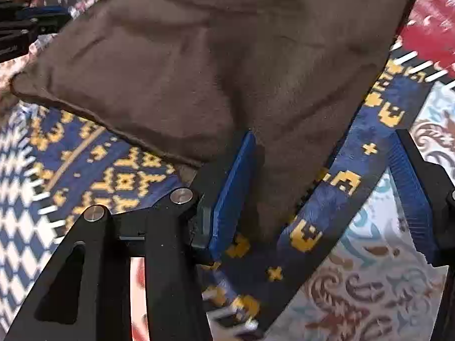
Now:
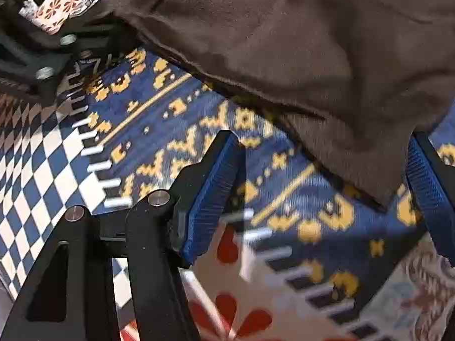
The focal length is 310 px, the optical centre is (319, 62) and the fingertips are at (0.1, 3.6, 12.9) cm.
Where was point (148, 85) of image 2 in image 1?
[76, 135]
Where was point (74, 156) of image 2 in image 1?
[29, 202]
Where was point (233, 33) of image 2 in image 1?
[136, 86]
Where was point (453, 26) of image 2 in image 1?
[351, 47]
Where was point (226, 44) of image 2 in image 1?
[129, 98]
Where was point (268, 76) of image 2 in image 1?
[162, 127]
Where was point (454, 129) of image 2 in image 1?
[352, 155]
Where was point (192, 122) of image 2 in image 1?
[109, 164]
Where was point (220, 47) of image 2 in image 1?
[124, 101]
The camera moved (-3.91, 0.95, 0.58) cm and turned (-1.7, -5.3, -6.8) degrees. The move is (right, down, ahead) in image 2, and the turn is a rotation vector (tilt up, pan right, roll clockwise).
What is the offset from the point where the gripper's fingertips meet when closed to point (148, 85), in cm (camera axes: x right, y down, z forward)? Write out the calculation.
Match in image 1: (76, 135)
Lens distortion: too large to triangulate
Depth ≈ 13.3 cm
Right of the camera ≈ -8.3 cm
Down from the camera ≈ 1.1 cm
From the fingertips = (right, down, depth) − fingertips = (-8.3, 1.1, 13.3) − (0.1, 3.6, 12.9) = (-8.4, -2.5, 0.4) cm
Between the fingers? no
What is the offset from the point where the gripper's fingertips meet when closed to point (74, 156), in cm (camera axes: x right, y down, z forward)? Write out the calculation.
Match in image 1: (29, 202)
Lens distortion: too large to triangulate
Depth ≈ 11.0 cm
Right of the camera ≈ -12.0 cm
Down from the camera ≈ 4.6 cm
From the fingertips = (right, down, depth) − fingertips = (-12.0, 4.6, 11.0) − (0.1, 3.6, 12.9) = (-12.1, 1.0, -1.9) cm
Between the fingers? no
